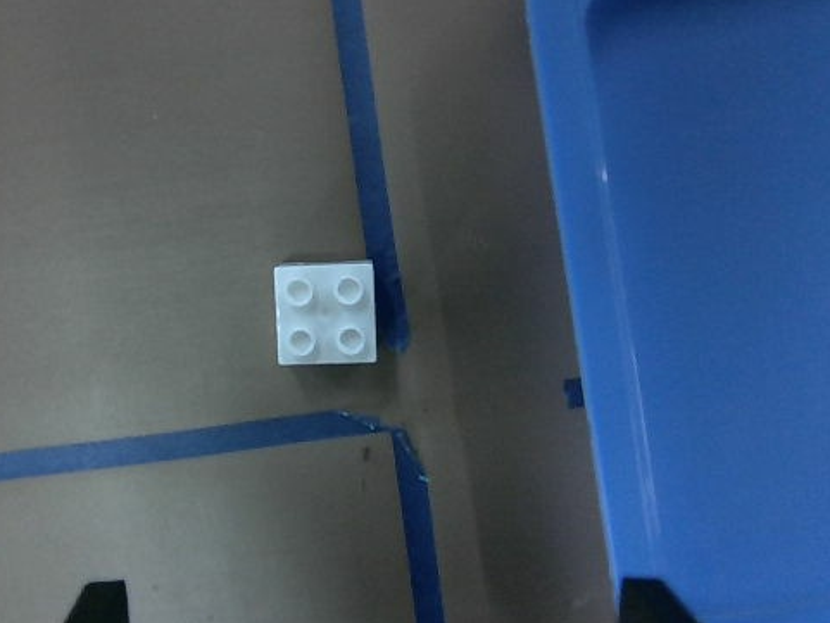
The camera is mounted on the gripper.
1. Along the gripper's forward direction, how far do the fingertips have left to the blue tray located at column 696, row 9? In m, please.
0.10 metres
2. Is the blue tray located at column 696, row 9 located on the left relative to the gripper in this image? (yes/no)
no
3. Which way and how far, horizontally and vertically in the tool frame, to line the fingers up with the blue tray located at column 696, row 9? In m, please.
right by 0.10 metres, then up by 0.14 metres
